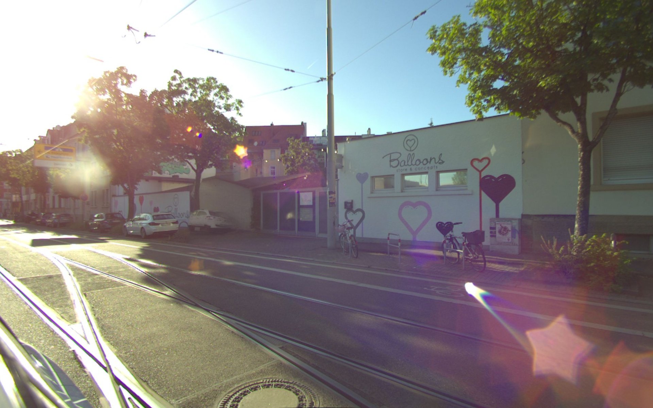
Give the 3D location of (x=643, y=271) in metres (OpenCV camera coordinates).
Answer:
(6.19, 1.29, 6.53)

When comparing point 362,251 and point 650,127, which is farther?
point 362,251

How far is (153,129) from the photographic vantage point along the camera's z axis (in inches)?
637

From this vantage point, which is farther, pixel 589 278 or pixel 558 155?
pixel 558 155

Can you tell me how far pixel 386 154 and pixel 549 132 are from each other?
5.30 m

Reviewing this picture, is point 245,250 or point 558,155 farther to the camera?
point 245,250

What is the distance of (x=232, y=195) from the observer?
20066 mm

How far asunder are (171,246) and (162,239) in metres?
5.10

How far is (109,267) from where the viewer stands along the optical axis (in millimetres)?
9322

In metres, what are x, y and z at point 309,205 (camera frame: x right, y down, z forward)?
(-0.56, 0.14, 16.25)

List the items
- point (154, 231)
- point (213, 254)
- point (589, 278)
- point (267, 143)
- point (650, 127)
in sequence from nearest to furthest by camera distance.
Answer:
point (589, 278) → point (650, 127) → point (213, 254) → point (154, 231) → point (267, 143)

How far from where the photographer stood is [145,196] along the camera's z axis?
1117 inches

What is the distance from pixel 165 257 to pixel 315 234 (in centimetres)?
676

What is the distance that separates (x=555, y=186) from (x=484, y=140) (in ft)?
7.82

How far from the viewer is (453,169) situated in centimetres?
1153

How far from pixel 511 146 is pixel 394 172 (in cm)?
405

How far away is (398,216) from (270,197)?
7.82 metres

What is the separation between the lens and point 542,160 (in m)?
9.87

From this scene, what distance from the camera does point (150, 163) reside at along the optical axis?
922 inches

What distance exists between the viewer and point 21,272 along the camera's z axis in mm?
8436

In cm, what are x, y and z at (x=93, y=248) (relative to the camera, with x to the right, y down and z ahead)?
(-945, 185, 1407)

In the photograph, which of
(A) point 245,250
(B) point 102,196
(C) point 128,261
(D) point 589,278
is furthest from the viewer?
(B) point 102,196

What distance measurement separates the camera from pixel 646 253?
27.7ft
